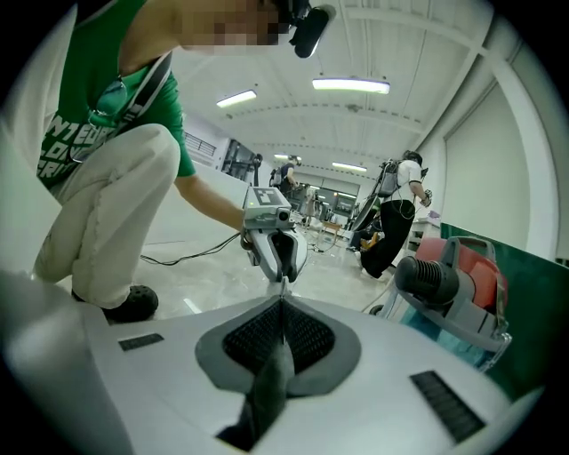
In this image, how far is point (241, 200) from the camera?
1312 mm

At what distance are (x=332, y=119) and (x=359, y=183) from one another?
284.0 cm

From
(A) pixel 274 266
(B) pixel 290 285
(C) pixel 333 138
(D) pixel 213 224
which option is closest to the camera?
(A) pixel 274 266

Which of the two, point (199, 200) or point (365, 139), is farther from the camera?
point (365, 139)

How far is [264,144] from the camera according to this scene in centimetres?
494.0

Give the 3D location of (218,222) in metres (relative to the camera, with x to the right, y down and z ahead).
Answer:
(-0.588, -0.073, 1.117)

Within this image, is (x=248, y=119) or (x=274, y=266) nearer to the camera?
(x=274, y=266)

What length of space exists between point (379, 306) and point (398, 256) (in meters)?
1.203

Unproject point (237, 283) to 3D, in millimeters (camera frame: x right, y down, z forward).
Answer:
(-231, 258, 619)

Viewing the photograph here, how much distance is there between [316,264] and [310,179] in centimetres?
491.0

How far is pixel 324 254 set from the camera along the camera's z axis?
171.2 centimetres

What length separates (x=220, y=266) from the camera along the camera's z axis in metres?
0.717

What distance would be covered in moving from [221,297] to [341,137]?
4355 millimetres

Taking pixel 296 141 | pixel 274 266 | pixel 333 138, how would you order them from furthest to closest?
pixel 296 141
pixel 333 138
pixel 274 266

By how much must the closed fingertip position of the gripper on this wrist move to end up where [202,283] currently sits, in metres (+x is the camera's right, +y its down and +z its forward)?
(-0.355, 0.180, 0.408)

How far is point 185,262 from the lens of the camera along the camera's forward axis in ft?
1.999

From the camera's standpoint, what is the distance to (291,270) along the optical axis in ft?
0.592

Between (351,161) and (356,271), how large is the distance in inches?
173.19

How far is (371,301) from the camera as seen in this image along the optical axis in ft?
2.437

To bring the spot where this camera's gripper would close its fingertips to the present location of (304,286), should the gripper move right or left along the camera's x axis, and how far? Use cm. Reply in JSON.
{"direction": "right", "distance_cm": 12.6}

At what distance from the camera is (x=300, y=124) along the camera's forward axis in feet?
10.377

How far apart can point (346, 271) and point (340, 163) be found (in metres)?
4.160

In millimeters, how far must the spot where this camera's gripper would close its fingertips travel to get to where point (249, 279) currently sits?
640

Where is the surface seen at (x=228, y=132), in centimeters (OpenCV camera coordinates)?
(-214.4, -377.3, 428.3)

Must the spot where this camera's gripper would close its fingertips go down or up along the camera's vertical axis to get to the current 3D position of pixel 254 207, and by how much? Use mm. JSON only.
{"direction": "up", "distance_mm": 95}

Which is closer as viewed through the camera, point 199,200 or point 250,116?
point 199,200

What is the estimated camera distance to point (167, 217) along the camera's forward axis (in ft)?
2.257
